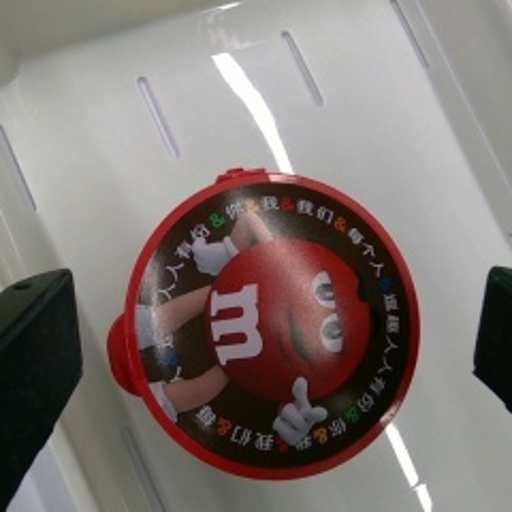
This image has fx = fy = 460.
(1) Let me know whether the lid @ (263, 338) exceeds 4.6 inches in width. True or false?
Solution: false
